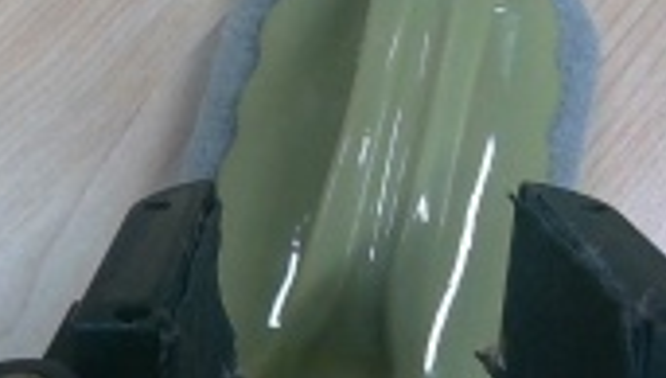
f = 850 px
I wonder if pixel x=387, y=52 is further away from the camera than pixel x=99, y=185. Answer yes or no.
No.
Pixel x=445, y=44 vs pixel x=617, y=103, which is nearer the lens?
Pixel x=445, y=44.
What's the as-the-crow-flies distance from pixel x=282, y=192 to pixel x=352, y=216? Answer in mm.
15 mm.
